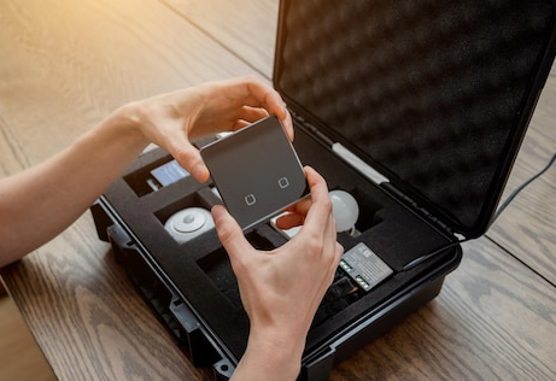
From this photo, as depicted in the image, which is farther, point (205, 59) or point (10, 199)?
point (205, 59)

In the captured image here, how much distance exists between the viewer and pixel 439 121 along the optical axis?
0.80 metres

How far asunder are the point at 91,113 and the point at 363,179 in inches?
20.7

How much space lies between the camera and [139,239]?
0.79 m

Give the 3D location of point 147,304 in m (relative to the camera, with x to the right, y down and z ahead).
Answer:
(-0.17, 0.15, 0.79)

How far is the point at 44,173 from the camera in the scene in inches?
32.6

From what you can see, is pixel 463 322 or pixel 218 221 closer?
pixel 218 221

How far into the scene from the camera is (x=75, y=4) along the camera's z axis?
1392 mm

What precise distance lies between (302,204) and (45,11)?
0.93m

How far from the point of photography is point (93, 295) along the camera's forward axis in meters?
0.80

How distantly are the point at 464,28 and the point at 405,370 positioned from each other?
1.33 feet

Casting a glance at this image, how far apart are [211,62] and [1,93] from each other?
41cm

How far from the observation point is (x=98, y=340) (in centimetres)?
75

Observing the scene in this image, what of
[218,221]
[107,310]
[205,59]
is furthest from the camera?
[205,59]

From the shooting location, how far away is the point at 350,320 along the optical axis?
2.34 ft

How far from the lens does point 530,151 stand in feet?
3.42

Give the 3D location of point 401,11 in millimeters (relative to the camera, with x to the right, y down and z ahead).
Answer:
(153, -223, 781)

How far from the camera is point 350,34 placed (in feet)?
2.84

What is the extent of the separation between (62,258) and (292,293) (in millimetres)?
385

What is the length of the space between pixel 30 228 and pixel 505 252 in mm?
663

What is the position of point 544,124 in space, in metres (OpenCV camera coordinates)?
(0.46, -0.11, 1.09)

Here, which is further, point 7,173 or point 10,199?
point 7,173

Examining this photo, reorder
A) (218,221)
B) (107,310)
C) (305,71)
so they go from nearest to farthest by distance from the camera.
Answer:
(218,221)
(107,310)
(305,71)
